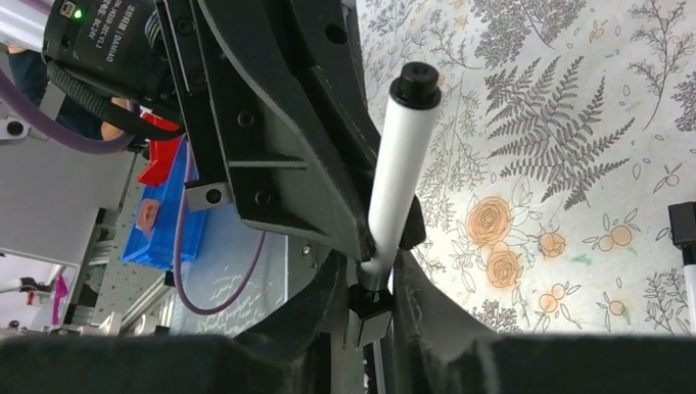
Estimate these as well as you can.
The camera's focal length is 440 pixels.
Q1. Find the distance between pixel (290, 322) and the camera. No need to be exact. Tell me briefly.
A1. 8 centimetres or so.

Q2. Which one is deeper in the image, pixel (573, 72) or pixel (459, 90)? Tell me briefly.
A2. Pixel (459, 90).

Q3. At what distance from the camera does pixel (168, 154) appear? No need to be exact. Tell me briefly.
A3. Somewhere near 86 centimetres.

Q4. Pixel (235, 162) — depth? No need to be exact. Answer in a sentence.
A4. It's about 16 centimetres away.

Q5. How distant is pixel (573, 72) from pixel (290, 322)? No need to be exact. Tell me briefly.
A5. Somewhere around 32 centimetres.

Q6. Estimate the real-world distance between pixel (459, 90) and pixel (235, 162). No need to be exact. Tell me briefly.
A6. 30 centimetres or so.

